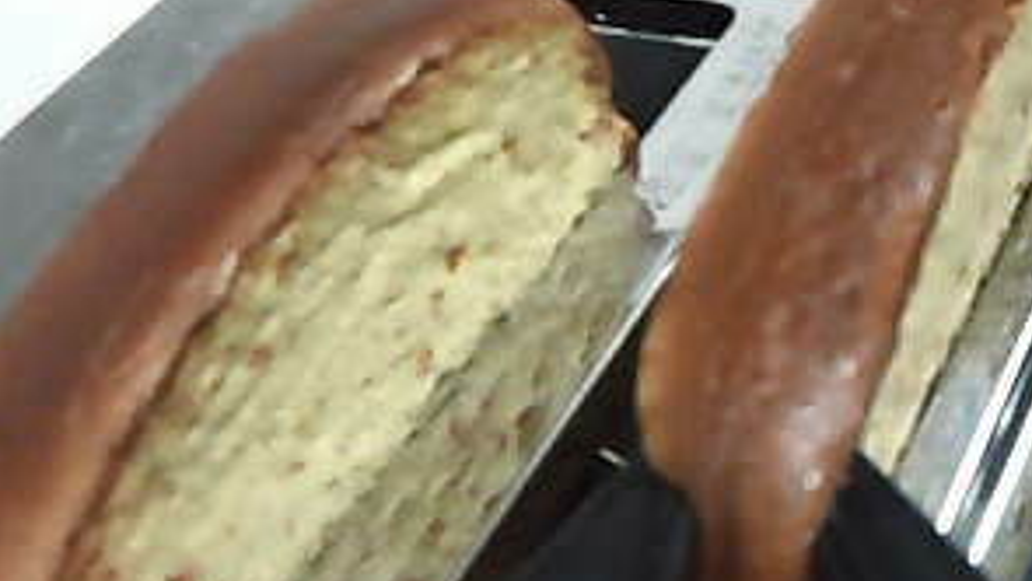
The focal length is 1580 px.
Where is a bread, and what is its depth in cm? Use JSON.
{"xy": [246, 418], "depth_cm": 15.4}
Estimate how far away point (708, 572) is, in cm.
11.0
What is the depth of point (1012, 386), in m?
0.17
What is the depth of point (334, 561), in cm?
16.6
